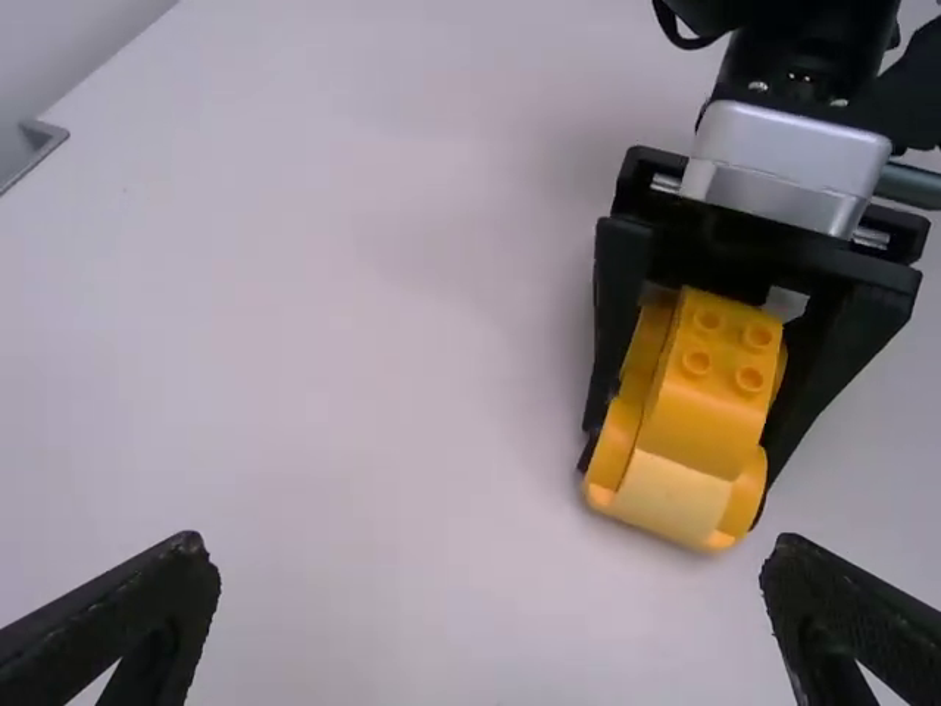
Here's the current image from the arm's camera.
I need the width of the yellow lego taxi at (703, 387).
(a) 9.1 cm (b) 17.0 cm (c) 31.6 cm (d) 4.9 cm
d

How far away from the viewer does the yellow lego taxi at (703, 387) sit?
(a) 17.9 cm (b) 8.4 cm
a

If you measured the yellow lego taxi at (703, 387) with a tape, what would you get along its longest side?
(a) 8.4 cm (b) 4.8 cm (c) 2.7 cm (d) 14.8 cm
a

